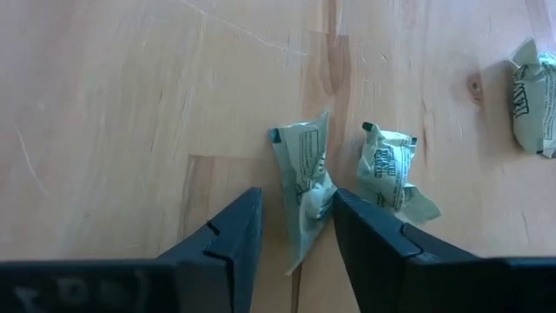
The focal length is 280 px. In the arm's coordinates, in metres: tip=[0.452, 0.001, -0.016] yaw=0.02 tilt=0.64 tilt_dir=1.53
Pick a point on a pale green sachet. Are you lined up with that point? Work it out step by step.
Pale green sachet: at (298, 139)
Going straight down, the gripper lands at: (303, 203)
Error right in the image ≈ -0.002 m
Error up in the image ≈ 0.025 m
Image right, in the arm's axes = (cos(yaw), sin(yaw)) = (cos(0.02), sin(0.02)) = (1.000, 0.020)
Image up, in the arm's axes = (-sin(yaw), cos(yaw)) = (-0.020, 1.000)
Move = error right · image right + error up · image up = -0.002 · (1.000, 0.020) + 0.025 · (-0.020, 1.000) = (-0.003, 0.025) m
New position = tip + move = (0.452, 0.001) + (-0.003, 0.025) = (0.449, 0.026) m
Length of the move = √((-0.003)² + 0.025²) = 0.025 m
Lined up (within 0.02 m)? 0.025 ≥ 0.02, so no
